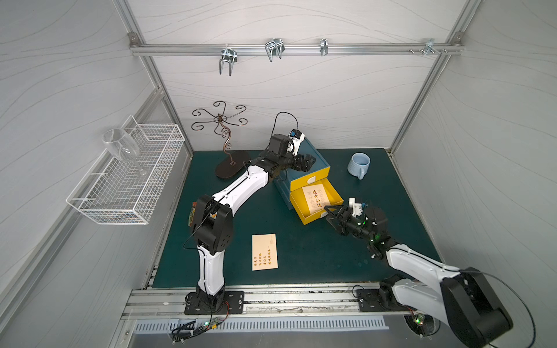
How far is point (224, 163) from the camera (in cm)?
115.2
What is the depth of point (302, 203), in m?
0.935
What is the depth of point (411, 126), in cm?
111.1
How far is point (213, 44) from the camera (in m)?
0.804
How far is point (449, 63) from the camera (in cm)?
86.0
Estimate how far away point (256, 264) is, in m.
0.835
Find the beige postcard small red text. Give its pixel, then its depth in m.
(265, 256), 0.859 m
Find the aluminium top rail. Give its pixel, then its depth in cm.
(144, 50), 79.5 cm
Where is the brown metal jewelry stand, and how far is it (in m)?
(230, 168), 1.130 m
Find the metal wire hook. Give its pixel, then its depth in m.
(276, 46), 0.770 m
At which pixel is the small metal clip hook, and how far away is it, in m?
(323, 48), 0.798 m
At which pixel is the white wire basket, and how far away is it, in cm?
(142, 161), 68.5 cm
